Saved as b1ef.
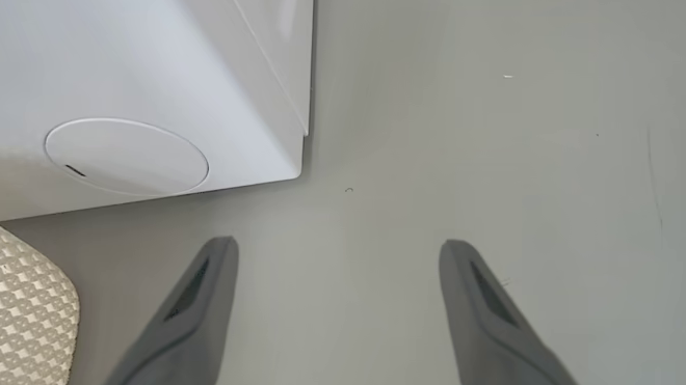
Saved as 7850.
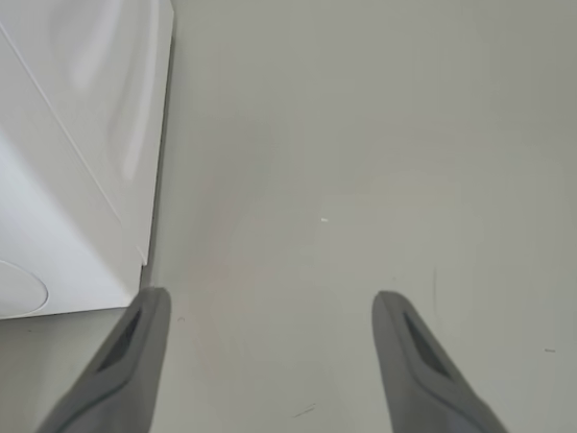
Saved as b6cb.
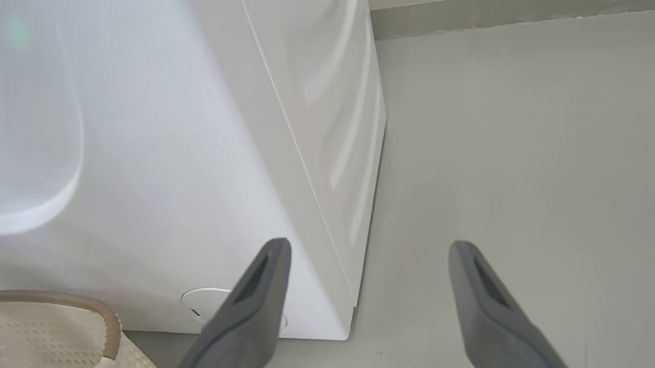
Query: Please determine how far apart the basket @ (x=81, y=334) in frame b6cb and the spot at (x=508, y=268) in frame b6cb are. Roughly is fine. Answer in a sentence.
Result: Taking depth into account, the basket @ (x=81, y=334) in frame b6cb and the spot at (x=508, y=268) in frame b6cb are 18 inches apart.
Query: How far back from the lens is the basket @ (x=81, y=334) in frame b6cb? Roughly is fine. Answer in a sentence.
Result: Along the camera's viewing axis, the basket @ (x=81, y=334) in frame b6cb is 17 inches out.
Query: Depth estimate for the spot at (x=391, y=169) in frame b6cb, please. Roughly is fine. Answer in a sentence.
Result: The estimated depth of the spot at (x=391, y=169) in frame b6cb from the camera is 23 inches.
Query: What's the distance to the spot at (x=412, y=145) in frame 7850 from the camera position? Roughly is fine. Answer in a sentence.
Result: The spot at (x=412, y=145) in frame 7850 has a depth from the camera of 18 inches.
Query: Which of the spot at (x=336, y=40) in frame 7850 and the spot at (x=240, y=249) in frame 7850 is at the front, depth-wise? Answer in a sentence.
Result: Of the spot at (x=336, y=40) in frame 7850 and the spot at (x=240, y=249) in frame 7850, the camera is closer to the spot at (x=240, y=249) in frame 7850.
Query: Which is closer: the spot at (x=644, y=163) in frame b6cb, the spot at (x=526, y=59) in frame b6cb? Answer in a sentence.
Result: Of the two, the spot at (x=644, y=163) in frame b6cb and the spot at (x=526, y=59) in frame b6cb, the one nearest the camera is the spot at (x=644, y=163) in frame b6cb.
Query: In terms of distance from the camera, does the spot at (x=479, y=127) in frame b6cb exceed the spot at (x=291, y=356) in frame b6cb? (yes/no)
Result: Yes.
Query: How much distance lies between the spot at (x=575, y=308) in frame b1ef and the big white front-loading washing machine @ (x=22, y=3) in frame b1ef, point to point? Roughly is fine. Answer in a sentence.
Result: The straight-line distance between the spot at (x=575, y=308) in frame b1ef and the big white front-loading washing machine @ (x=22, y=3) in frame b1ef is 13 inches.
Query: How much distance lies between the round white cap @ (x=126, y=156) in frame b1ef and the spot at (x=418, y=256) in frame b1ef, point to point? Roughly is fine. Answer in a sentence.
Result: A string stretched from the round white cap @ (x=126, y=156) in frame b1ef to the spot at (x=418, y=256) in frame b1ef would measure 8 inches.
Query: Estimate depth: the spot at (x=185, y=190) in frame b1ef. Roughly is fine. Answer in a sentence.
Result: From where the picture was taken, the spot at (x=185, y=190) in frame b1ef is about 15 inches away.
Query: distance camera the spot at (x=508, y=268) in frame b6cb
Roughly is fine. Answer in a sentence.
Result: In camera coordinates, the spot at (x=508, y=268) in frame b6cb has a depth of 17 inches.
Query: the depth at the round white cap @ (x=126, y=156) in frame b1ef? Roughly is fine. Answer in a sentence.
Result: The round white cap @ (x=126, y=156) in frame b1ef has a depth from the camera of 13 inches.
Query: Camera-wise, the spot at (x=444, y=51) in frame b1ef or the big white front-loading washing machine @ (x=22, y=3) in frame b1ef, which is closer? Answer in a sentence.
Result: Looking at the spot at (x=444, y=51) in frame b1ef and the big white front-loading washing machine @ (x=22, y=3) in frame b1ef, the camera sits closer to the big white front-loading washing machine @ (x=22, y=3) in frame b1ef.
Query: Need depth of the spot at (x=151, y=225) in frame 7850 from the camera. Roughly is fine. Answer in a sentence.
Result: The spot at (x=151, y=225) in frame 7850 has a depth from the camera of 18 inches.
